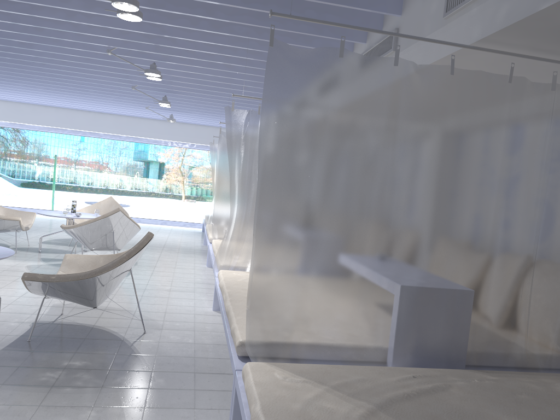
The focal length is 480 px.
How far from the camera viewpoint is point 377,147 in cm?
235

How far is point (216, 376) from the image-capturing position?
2.95m

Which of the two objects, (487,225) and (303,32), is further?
(303,32)

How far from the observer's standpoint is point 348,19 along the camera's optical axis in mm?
3659

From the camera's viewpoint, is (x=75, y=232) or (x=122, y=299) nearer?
(x=122, y=299)

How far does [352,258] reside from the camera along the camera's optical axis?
2.35 m

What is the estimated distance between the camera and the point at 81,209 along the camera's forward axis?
759 centimetres

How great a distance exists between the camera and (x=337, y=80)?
2.30 meters

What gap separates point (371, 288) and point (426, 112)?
90 cm

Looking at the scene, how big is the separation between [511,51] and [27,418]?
2965 millimetres

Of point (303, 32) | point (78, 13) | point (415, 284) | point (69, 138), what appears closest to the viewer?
point (415, 284)

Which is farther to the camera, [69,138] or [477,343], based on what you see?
[69,138]

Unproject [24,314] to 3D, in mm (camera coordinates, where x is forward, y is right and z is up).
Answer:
(3763, -1979, -808)

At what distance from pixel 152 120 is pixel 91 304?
850cm

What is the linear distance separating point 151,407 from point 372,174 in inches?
63.7

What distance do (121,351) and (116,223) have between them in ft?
8.95

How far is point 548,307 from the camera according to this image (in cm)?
258

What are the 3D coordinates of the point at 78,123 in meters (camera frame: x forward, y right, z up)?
(10.95, -4.55, 1.94)

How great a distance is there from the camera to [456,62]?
278cm

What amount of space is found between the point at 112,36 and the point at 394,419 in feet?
14.2

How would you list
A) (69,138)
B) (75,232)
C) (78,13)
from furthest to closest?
(69,138), (75,232), (78,13)

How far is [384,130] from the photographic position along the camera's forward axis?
2.34 m

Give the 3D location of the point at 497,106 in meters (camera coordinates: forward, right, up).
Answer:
(2.44, 1.10, 0.52)
